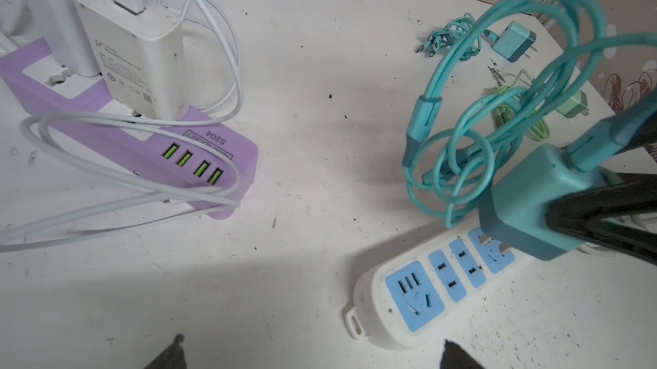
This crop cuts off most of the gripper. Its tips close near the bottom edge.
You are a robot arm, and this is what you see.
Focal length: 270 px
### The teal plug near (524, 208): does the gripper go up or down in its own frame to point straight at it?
up

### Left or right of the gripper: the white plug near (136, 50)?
left

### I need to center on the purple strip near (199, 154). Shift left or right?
left

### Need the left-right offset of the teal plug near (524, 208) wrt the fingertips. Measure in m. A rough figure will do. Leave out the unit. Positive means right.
0.10

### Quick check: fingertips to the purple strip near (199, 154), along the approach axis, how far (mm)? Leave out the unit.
106

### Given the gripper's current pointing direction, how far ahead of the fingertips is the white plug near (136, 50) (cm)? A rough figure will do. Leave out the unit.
9

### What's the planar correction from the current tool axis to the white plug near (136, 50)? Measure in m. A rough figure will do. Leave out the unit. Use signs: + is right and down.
-0.09, -0.09

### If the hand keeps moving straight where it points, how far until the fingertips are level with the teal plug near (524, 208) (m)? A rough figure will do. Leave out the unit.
0.05

